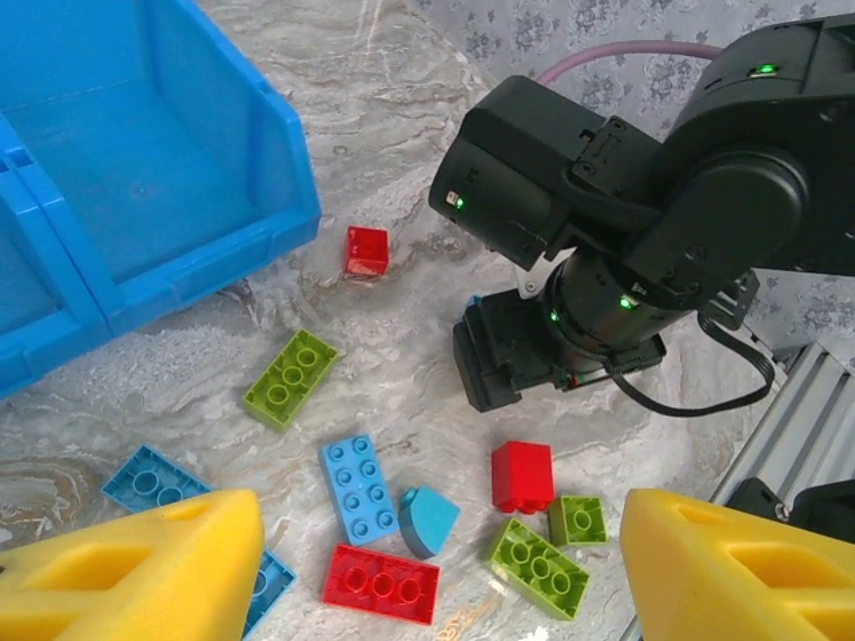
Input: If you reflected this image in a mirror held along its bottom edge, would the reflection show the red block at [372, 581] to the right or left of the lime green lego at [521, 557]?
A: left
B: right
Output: A
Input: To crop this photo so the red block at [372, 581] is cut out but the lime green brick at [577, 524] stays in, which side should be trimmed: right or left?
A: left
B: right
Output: A
